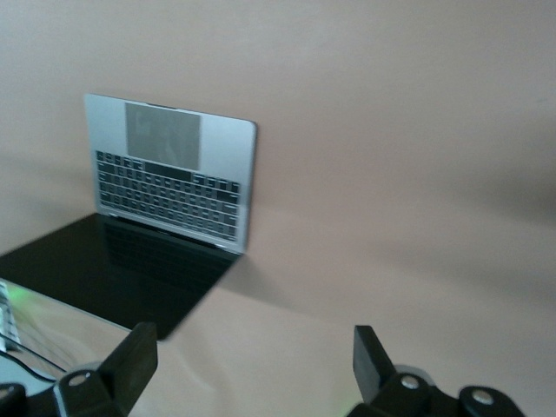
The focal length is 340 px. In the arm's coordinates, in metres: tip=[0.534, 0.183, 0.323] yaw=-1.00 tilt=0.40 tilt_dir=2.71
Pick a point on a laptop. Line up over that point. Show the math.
Laptop: pixel (142, 260)
Where the gripper would land: (349, 179)
Error right in the image ≈ -0.289 m
Error up in the image ≈ -0.121 m
Image right, in the arm's axes = (cos(yaw), sin(yaw)) = (cos(-1.00), sin(-1.00)) = (0.540, -0.841)
Image up, in the arm's axes = (-sin(yaw), cos(yaw)) = (0.841, 0.540)
Move = error right × image right + error up × image up = -0.289 × (0.540, -0.841) + (-0.121) × (0.841, 0.540) = (-0.258, 0.178) m
Goal = tip + move = (0.534, 0.183) + (-0.258, 0.178) = (0.276, 0.361) m
Length of the move = √((-0.258)² + 0.178²) = 0.313 m
Lined up already (within 0.02 m)? 0.313 ≥ 0.02, so no
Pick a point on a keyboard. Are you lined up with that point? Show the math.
Keyboard: pixel (184, 199)
Where the gripper would land: (349, 179)
Error right in the image ≈ -0.261 m
Error up in the image ≈ -0.047 m
Image right, in the arm's axes = (cos(yaw), sin(yaw)) = (cos(-1.00), sin(-1.00)) = (0.540, -0.841)
Image up, in the arm's axes = (-sin(yaw), cos(yaw)) = (0.841, 0.540)
Move = error right × image right + error up × image up = -0.261 × (0.540, -0.841) + (-0.047) × (0.841, 0.540) = (-0.180, 0.194) m
Goal = tip + move = (0.534, 0.183) + (-0.180, 0.194) = (0.354, 0.377) m
Length of the move = √((-0.180)² + 0.194²) = 0.265 m
Lined up (within 0.02 m)? 0.265 ≥ 0.02, so no
